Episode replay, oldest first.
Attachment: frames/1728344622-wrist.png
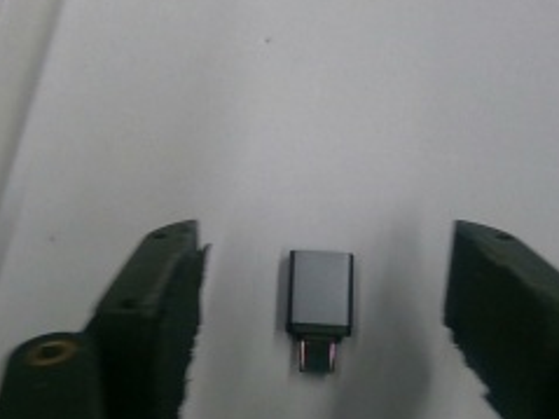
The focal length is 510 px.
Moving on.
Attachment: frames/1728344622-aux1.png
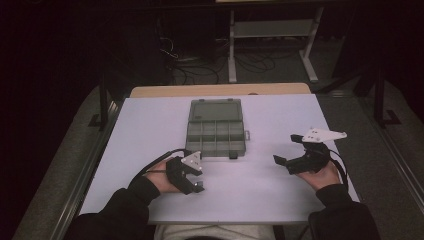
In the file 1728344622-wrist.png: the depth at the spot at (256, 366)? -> Looking through the camera, the spot at (256, 366) is about 11.5 centimeters away.
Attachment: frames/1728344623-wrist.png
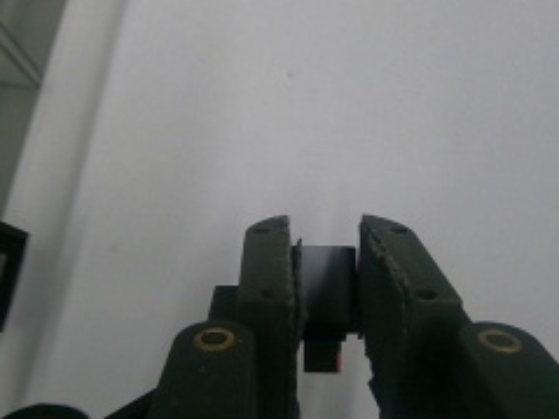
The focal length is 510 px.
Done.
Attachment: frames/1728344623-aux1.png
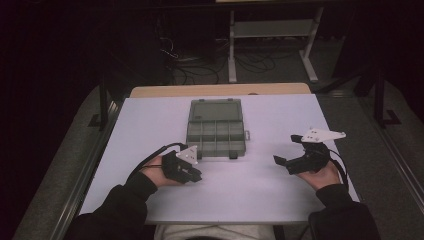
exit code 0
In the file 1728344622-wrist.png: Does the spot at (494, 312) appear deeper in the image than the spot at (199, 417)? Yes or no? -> no
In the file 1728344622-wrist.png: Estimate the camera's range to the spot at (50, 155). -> The z-distance from the camera to the spot at (50, 155) is 12.7 centimeters.
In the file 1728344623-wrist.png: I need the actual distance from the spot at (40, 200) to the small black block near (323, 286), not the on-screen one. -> The direct distance between the spot at (40, 200) and the small black block near (323, 286) works out to 9.7 centimeters.
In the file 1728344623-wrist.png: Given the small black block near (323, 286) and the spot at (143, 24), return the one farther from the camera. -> Between the spot at (143, 24) and the small black block near (323, 286), the one that lies farther from the camera is the spot at (143, 24).
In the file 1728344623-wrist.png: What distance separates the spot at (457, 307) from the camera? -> Along the camera's viewing axis, the spot at (457, 307) is 7.3 centimeters out.
